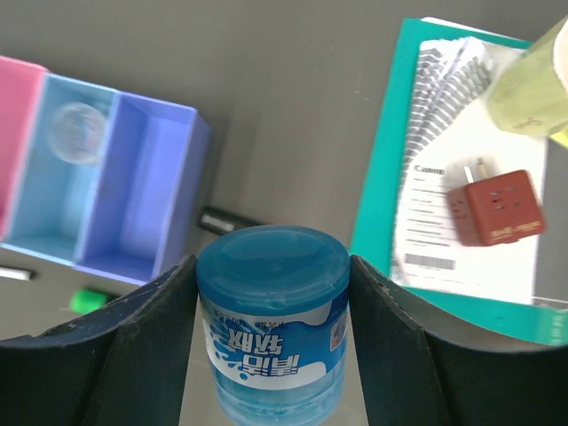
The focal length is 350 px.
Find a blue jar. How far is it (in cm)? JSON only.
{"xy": [272, 283], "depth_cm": 12.4}
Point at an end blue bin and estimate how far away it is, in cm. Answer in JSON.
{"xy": [133, 240], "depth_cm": 38.4}
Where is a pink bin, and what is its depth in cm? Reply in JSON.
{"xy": [20, 77], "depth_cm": 36.6}
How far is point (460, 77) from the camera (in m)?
0.34
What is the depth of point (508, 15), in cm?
36.6
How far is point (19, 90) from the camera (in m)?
0.37
